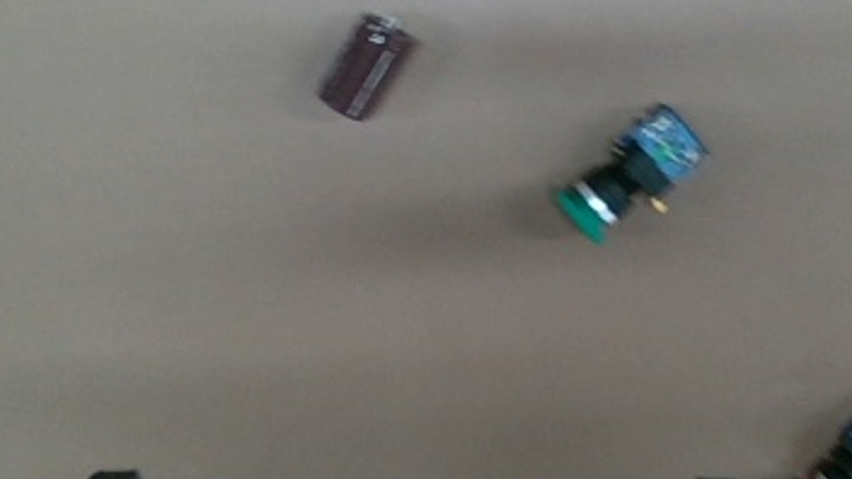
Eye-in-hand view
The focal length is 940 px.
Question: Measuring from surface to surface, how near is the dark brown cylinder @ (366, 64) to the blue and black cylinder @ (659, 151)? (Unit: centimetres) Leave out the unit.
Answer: 10.5

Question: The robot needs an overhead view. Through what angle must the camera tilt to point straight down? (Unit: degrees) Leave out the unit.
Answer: 18

